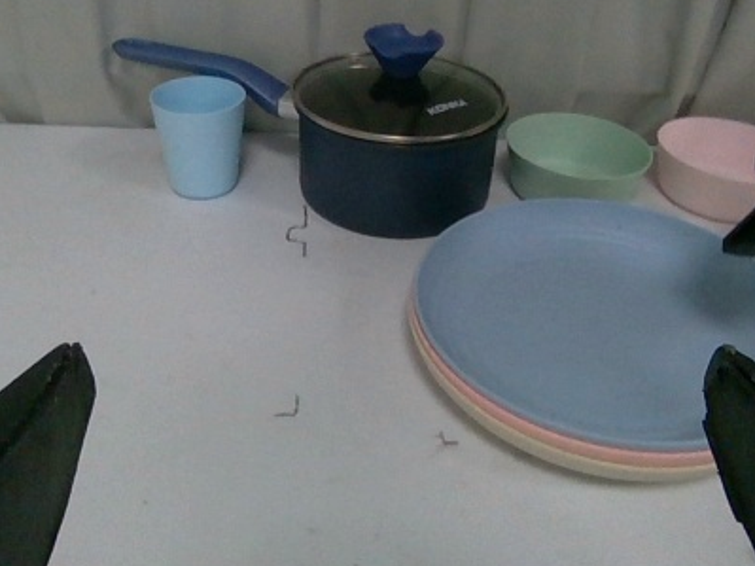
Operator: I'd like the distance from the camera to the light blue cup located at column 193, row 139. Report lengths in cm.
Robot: 58.9 cm.
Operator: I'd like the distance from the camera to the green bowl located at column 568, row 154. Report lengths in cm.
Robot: 67.7 cm.
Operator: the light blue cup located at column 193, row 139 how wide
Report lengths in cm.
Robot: 6.3 cm.
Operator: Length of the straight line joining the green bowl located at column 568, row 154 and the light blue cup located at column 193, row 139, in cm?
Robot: 33.4 cm.
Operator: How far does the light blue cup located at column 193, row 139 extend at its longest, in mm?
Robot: 102 mm.
